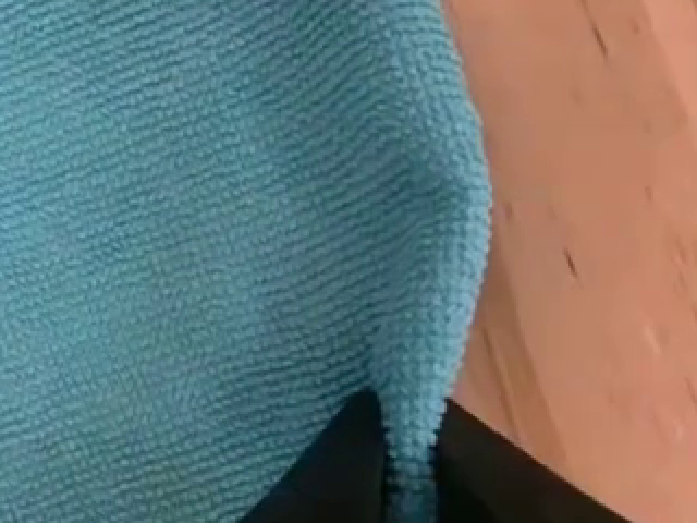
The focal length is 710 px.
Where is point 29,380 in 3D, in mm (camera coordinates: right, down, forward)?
(-53, 20, 116)

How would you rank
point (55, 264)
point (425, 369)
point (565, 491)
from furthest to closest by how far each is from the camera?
point (55, 264)
point (425, 369)
point (565, 491)

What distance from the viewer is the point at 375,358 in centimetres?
10.6

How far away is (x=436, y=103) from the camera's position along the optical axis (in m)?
0.10

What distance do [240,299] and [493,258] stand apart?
0.04 meters

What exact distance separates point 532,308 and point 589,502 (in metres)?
0.04

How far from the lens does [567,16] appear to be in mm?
109

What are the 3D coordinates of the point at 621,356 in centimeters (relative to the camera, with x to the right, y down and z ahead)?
(4.1, 1.4, 10.6)

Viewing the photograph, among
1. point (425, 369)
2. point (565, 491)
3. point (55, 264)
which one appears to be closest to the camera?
point (565, 491)

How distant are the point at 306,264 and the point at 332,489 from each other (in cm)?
4.8

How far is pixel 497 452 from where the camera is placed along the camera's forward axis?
0.08 meters

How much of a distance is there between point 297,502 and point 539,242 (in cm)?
5.9

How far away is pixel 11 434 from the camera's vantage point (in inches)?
4.53

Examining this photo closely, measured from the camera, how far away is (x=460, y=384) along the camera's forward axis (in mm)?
108

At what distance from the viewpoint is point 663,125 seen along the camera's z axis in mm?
107

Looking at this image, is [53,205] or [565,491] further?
[53,205]

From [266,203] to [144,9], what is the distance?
0.04 m

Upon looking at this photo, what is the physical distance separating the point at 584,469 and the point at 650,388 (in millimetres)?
16

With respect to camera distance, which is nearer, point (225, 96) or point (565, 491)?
point (565, 491)

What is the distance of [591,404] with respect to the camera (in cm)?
10.6

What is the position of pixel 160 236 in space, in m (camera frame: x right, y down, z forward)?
(-0.031, -0.004, 0.117)

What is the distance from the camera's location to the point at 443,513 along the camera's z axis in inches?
3.24
